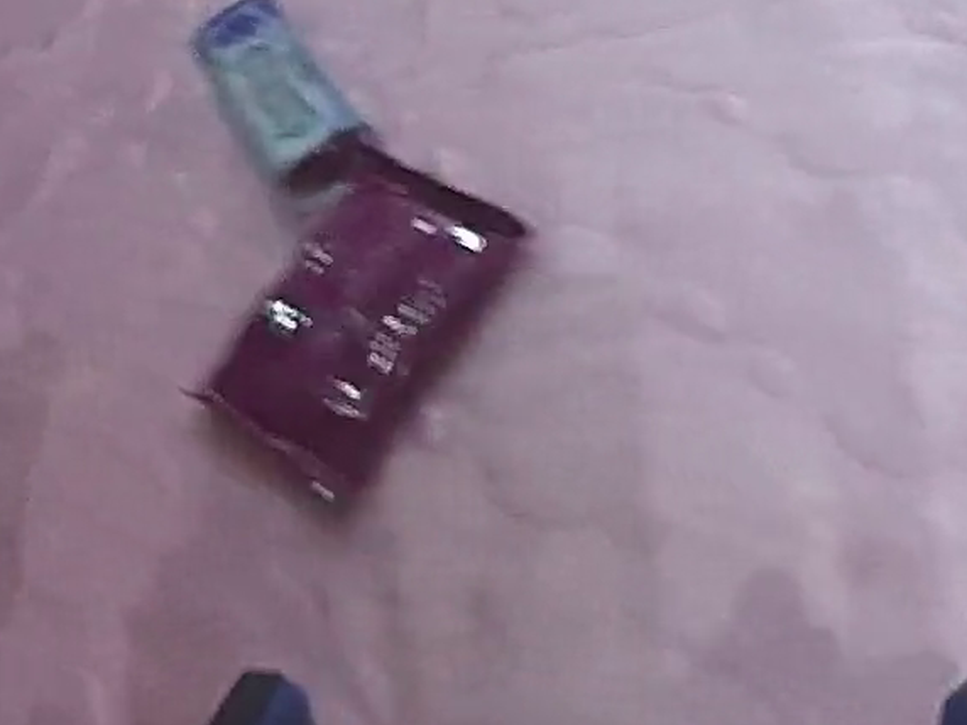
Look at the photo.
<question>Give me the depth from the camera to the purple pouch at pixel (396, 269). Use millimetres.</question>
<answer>225 millimetres.</answer>
